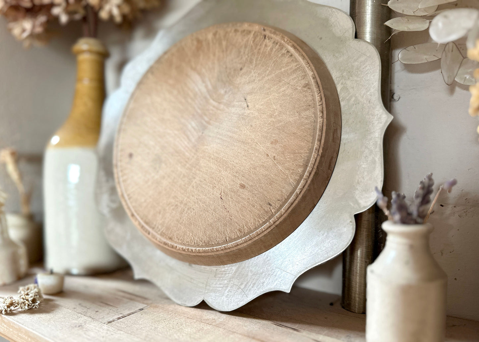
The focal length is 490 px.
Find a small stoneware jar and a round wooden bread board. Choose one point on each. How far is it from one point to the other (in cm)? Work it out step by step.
Small stoneware jar: pixel (406, 289), depth ≈ 38.2 cm
Round wooden bread board: pixel (227, 143), depth ≈ 50.3 cm
Difference across the image ≈ 18.5 cm
Depth difference = 50.3 - 38.2 = 12.1 cm
Total distance = sqrt(difference across the image^2 + depth difference^2) = sqrt(18.5^2 + 12.1^2) = 22.1 cm
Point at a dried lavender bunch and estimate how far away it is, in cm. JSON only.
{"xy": [417, 204], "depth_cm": 40.4}
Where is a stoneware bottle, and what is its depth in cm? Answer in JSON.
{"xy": [78, 176], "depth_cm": 61.3}
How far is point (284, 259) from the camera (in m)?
0.468
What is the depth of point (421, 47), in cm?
47.3
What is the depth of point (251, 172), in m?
0.482
